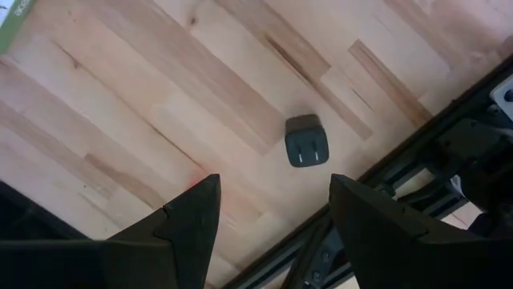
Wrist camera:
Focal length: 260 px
Prompt: Are my finger tips less than 20cm off from the small black plug? Reply YES or NO.
Response: YES

